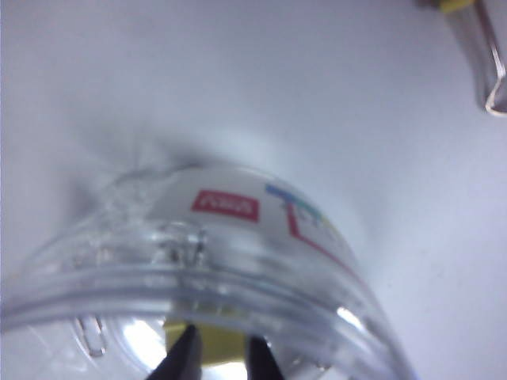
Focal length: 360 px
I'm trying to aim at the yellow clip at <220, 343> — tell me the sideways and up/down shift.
left by 0.3 centimeters, down by 1.5 centimeters
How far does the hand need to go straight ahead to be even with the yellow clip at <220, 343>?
0.9 centimeters
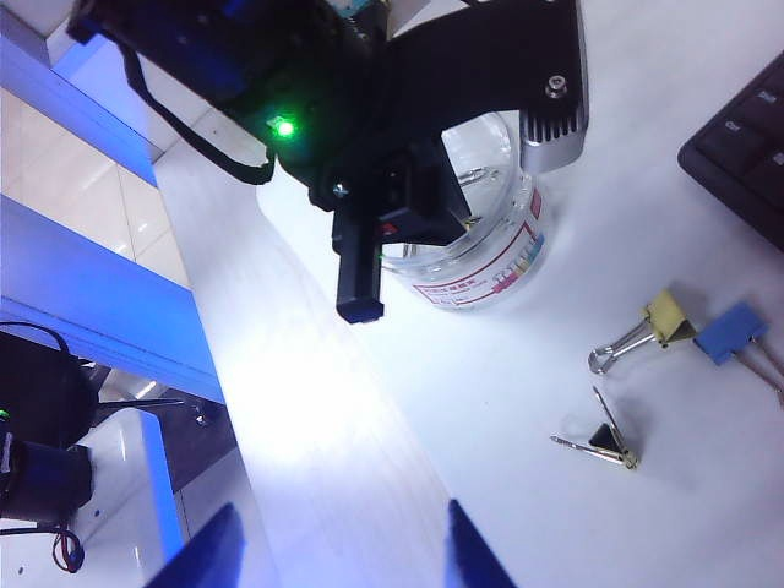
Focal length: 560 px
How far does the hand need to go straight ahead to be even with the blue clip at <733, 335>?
13.7 centimeters
